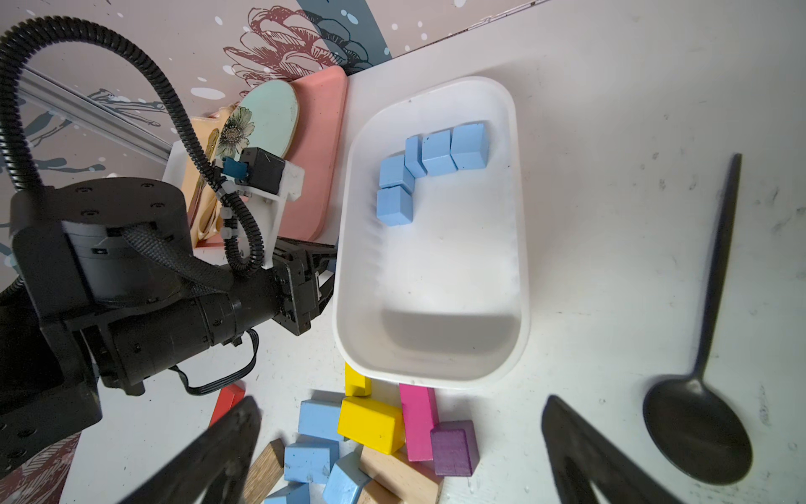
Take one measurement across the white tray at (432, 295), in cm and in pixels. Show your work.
Real span: about 24.5 cm
Edges: (423, 92), (434, 387)
Apparent span = sqrt((434 - 423)^2 + (387 - 92)^2) = 295 px
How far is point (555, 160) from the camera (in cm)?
26.7
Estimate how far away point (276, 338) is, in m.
0.36
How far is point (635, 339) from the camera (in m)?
0.21
